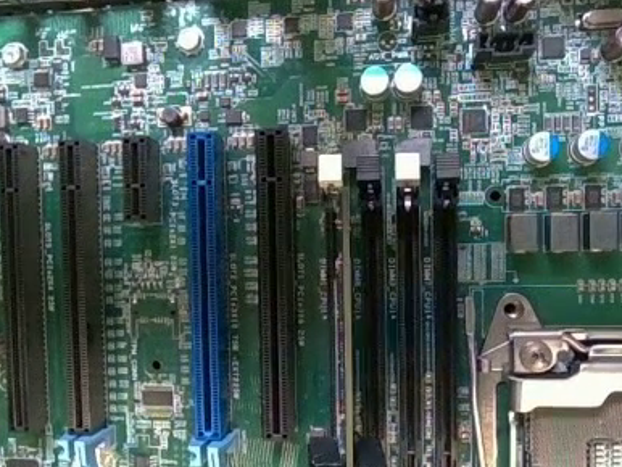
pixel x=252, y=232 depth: 0.191 m.
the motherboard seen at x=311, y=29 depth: 0.191 m.
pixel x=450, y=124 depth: 0.185 m.
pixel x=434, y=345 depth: 0.181 m.
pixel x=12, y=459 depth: 0.198 m.
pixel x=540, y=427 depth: 0.175 m.
